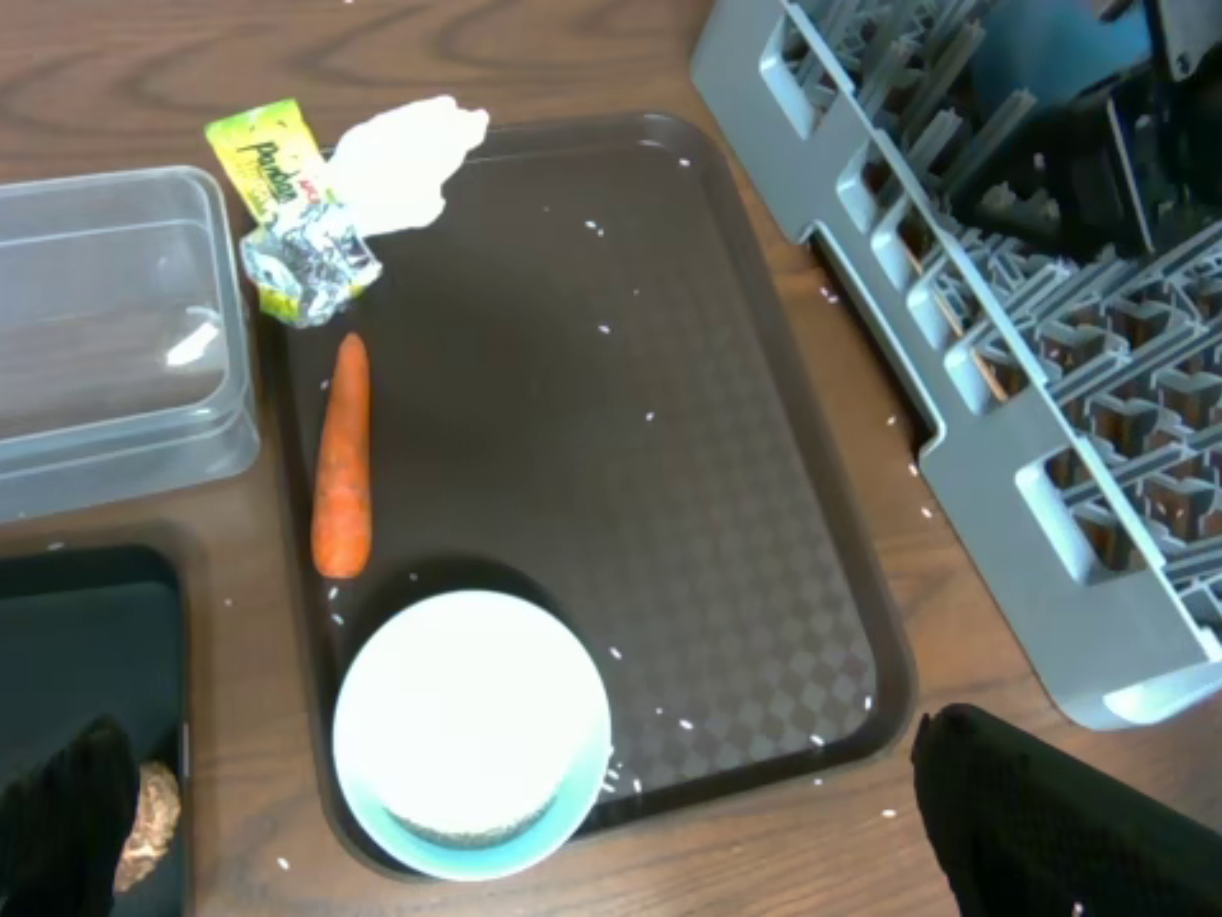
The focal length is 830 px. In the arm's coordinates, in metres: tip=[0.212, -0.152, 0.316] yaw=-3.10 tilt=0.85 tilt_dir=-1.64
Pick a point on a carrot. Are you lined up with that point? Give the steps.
Carrot: at (344, 513)
Where the gripper would land if lowered vertically: (441, 782)
Offset right in the image ≈ -0.054 m
Offset up in the image ≈ 0.122 m
Image right, in the arm's axes = (cos(yaw), sin(yaw)) = (cos(-3.10), sin(-3.10)) = (-0.999, -0.042)
Image up, in the arm's axes = (-sin(yaw), cos(yaw)) = (0.042, -0.999)
Move = offset right × image right + offset up × image up = -0.054 × (-0.999, -0.042) + 0.122 × (0.042, -0.999) = (0.059, -0.120) m
Target = tip + move = (0.212, -0.152) + (0.059, -0.120) = (0.271, -0.272) m
Length of the move = √(0.059² + (-0.120)²) = 0.134 m
Lined up (within 0.02 m)? 0.134 ≥ 0.02, so no
